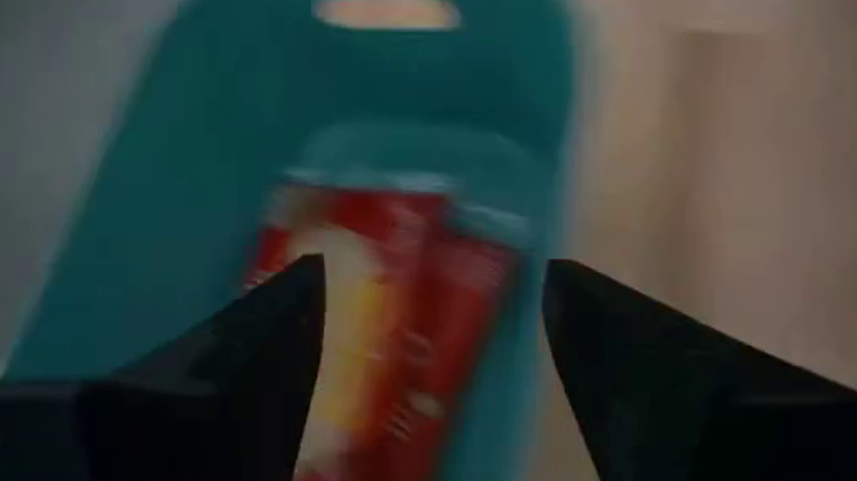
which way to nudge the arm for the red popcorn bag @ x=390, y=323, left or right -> left
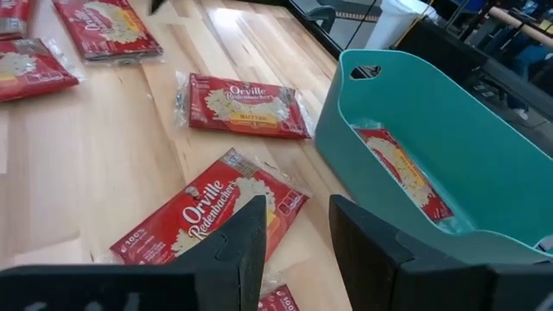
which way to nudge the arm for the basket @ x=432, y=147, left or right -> right
